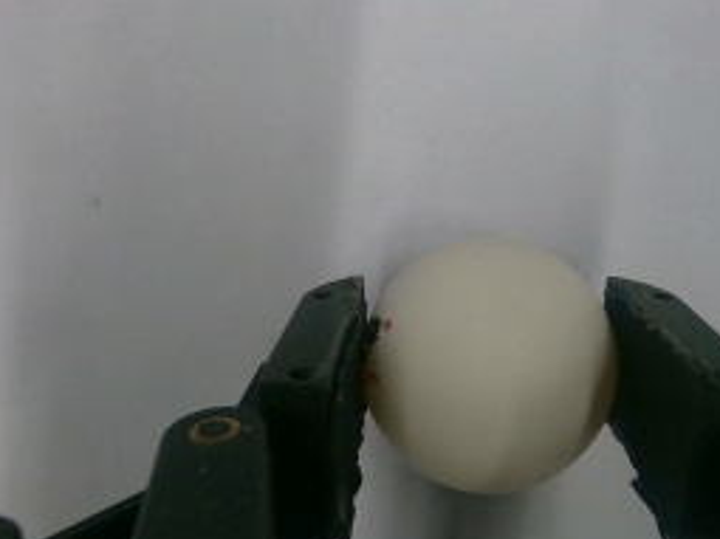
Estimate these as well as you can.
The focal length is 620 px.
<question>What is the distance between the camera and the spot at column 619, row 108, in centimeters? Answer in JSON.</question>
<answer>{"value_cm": 11.3}</answer>
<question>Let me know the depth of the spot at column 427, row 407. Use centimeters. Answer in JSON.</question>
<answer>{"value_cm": 7.6}</answer>
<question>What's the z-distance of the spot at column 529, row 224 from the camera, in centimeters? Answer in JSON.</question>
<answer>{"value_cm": 11.7}</answer>
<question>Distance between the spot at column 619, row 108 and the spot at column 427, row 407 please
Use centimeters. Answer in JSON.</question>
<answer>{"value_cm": 7.3}</answer>
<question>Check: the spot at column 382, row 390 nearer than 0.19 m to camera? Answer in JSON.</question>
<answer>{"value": true}</answer>
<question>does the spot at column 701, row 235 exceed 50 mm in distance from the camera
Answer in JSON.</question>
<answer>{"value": true}</answer>
